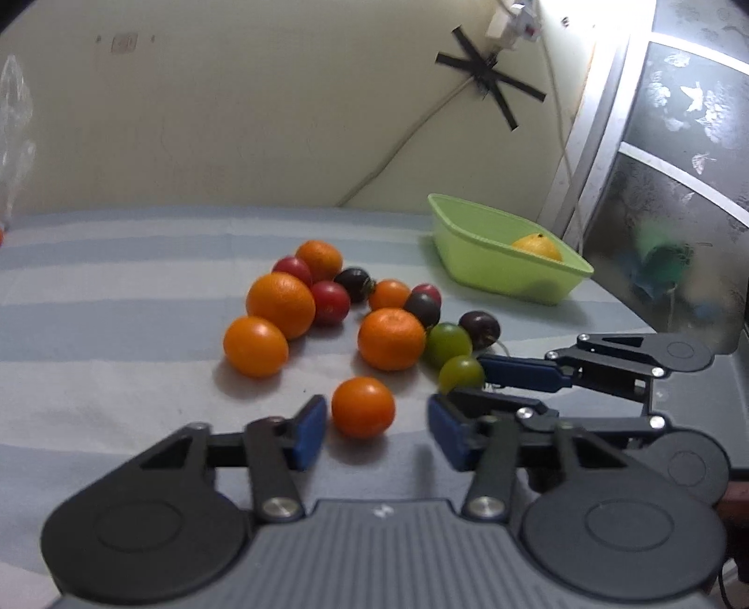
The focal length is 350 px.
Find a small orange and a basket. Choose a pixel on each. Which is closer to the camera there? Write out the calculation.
Small orange: at (362, 407), depth ≈ 14.8 cm
Basket: at (492, 272), depth ≈ 31.1 cm
Depths: 14.8 < 31.1
Answer: small orange
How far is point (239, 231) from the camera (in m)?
0.32
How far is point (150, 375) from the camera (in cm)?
15.2
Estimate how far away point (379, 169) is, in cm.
46.7
